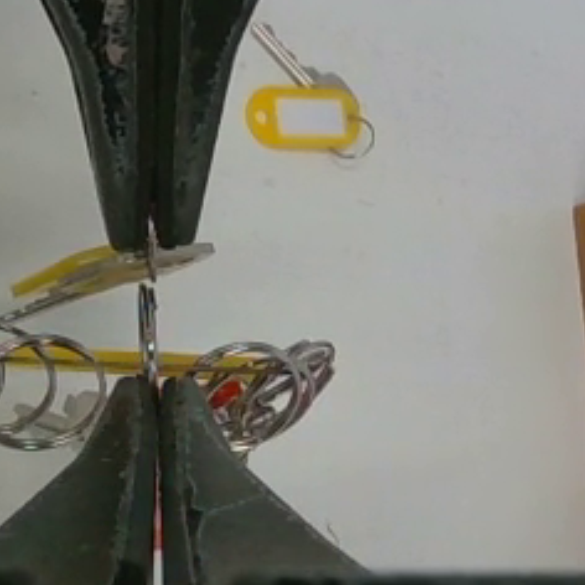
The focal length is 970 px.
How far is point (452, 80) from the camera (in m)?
0.394
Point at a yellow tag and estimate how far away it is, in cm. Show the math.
Pixel: (291, 120)
Edges: (302, 87), (302, 149)
Apparent size = 149 − 87 = 62 px
Physical size ≈ 2.3 cm
Depth = focal length × physical size ÷ apparent size = 970 × 2.3 ÷ 62 = 36.0 cm
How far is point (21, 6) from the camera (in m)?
0.300
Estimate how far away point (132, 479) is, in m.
0.100
